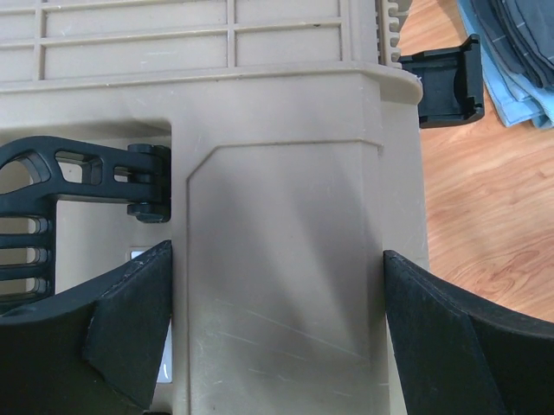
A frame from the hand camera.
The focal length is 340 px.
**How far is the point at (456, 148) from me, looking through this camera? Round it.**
35 centimeters

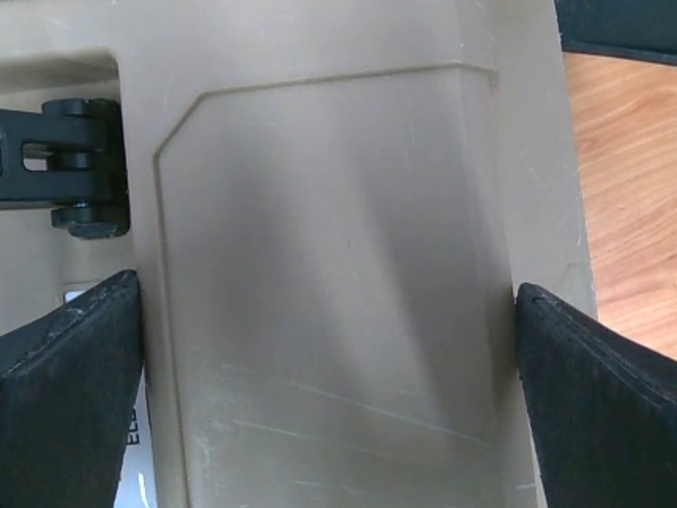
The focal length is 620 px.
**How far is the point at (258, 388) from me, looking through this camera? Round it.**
13 centimeters

